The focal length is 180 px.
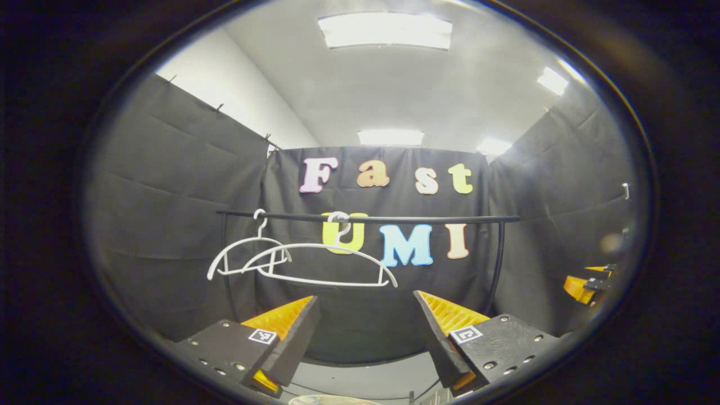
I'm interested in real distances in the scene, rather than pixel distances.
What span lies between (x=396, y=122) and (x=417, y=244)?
251.5cm

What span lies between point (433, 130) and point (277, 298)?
3401 mm

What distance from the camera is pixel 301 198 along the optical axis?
51.19 inches

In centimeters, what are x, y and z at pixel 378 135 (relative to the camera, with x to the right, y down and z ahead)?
(36.6, -149.5, 311.1)

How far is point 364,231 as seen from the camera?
1213 millimetres

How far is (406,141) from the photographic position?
3004 mm

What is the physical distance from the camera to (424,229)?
3.747 ft

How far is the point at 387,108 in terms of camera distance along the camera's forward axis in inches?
94.07

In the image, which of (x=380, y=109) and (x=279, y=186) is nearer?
(x=279, y=186)

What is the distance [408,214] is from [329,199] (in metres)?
0.571

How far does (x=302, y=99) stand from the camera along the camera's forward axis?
222.4cm

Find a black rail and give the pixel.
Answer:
(365,217)

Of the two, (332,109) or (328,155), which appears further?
(332,109)

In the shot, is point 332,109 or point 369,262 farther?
point 332,109

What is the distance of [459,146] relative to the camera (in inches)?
116.01

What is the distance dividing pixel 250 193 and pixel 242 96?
4.053 feet

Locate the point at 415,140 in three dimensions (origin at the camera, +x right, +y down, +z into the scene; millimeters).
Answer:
(1022, -1363, 2960)

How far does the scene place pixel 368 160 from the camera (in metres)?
1.369
